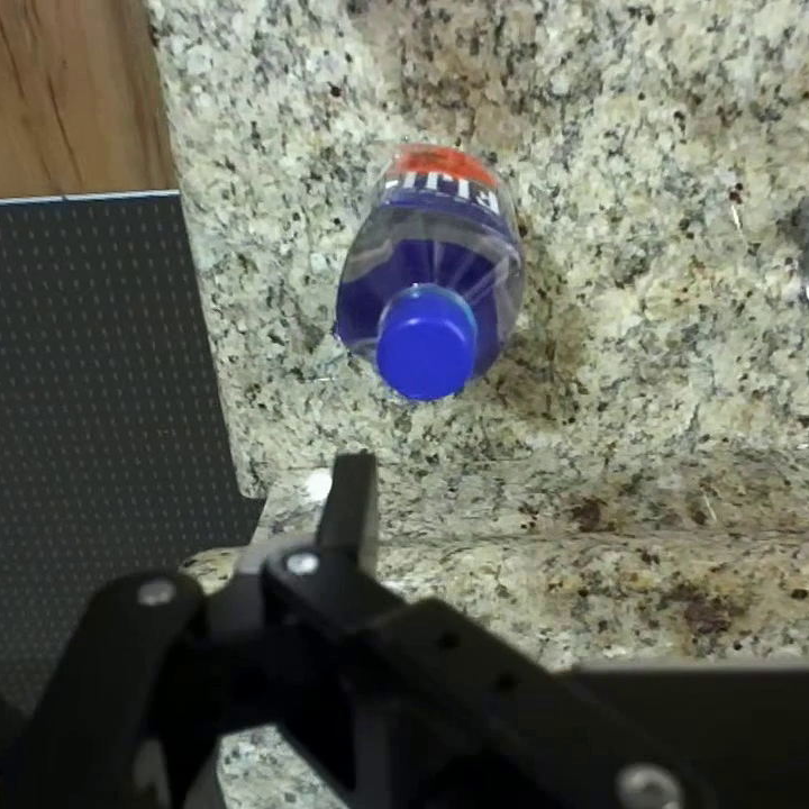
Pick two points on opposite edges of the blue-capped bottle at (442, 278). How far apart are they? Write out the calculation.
Physical size ~ 6.1 cm
Edge pixels: (355, 238), (517, 313)
Size in the image = sqrt((517 - 355)**2 + (313 - 238)**2) = 179 px
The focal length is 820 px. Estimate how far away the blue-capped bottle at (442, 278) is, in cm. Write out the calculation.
Depth = focal length * physical size / size in the image = 820 * 6.1 / 179 = 27.9 cm
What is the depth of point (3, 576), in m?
1.58
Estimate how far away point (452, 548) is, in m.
0.38
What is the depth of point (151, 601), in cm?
10.4
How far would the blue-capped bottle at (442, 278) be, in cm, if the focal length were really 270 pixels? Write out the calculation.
Depth = focal length * physical size / size in the image = 270 * 6.1 / 179 = 9.2 cm
